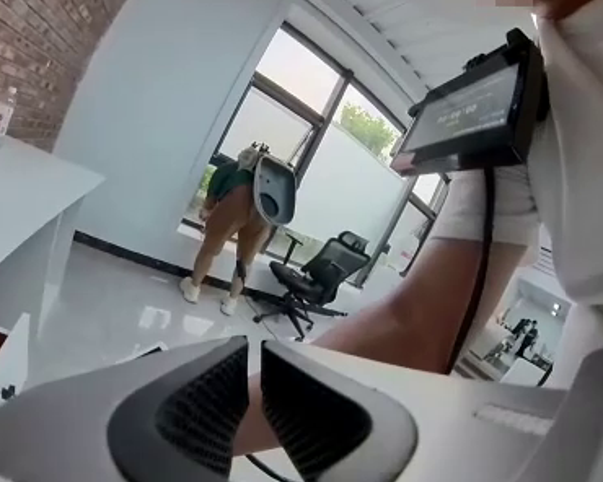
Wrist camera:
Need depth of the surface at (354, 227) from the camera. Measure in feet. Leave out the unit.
10.9
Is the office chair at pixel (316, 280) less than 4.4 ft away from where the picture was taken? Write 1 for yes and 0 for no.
0
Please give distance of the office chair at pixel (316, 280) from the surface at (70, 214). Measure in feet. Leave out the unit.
6.8
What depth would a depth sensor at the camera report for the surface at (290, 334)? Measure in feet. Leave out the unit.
7.2
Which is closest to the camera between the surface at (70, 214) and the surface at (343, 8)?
surface at (70, 214)
